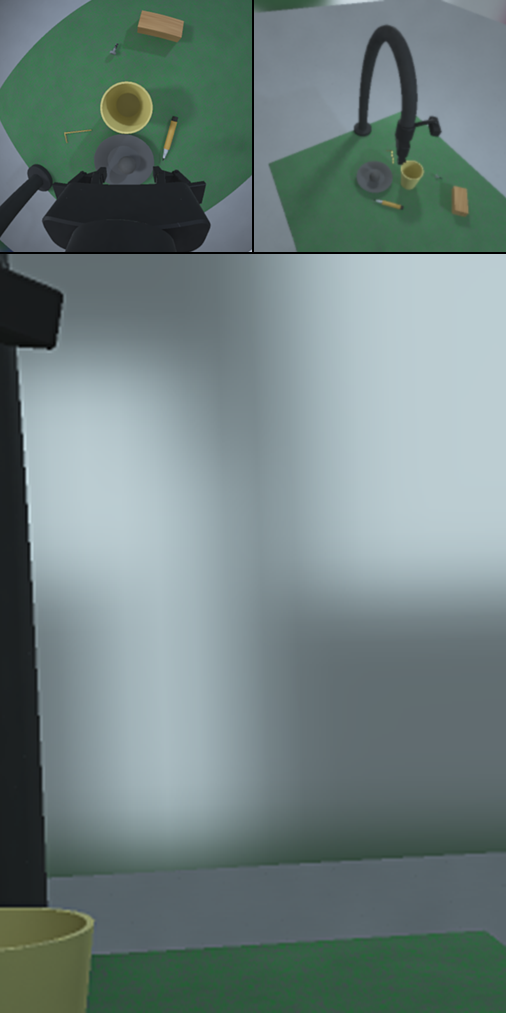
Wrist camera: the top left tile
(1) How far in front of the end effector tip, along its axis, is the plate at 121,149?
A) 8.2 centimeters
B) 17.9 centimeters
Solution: B
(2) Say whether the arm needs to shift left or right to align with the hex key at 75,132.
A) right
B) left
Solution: B
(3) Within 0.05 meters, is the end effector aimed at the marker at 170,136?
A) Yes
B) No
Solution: B
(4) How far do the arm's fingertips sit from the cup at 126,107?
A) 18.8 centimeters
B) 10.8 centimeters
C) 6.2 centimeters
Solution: A
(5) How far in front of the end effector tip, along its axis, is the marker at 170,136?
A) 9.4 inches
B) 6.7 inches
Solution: B
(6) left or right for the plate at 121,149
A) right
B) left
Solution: B
